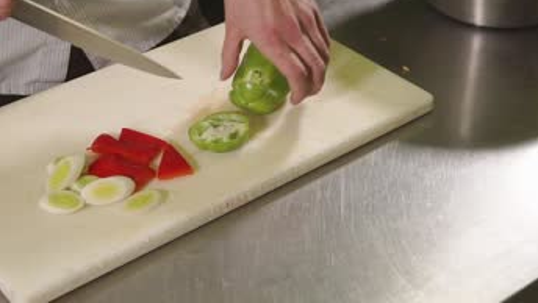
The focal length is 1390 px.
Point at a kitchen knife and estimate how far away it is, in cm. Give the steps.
Position in the image: (83, 36)
Endpoints: (14, 5), (179, 78)
Span in the image = √((179 − 14)² + (78 − 5)²) = 180 px
Physical span ≈ 19.0 cm
Distance from the camera = focal length × physical span ÷ span in the image = 1390 × 19.0 ÷ 180 = 146.7 cm
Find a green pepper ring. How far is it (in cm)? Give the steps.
Position in the image: (225, 135)
Endpoints: (190, 136), (249, 127)
Span in the image = √((249 − 190)² + (136 − 127)²) = 60 px
Physical span ≈ 6.3 cm
Distance from the camera = focal length × physical span ÷ span in the image = 1390 × 6.3 ÷ 60 = 145.9 cm
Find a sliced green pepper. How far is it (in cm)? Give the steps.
Position in the image: (258, 85)
Endpoints: (249, 46), (266, 113)
Span in the image = √((266 − 249)² + (113 − 46)²) = 69 px
Physical span ≈ 7.5 cm
Distance from the camera = focal length × physical span ÷ span in the image = 1390 × 7.5 ÷ 69 = 151.1 cm
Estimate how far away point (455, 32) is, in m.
1.70
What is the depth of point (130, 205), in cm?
138.1
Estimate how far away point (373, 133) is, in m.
1.50
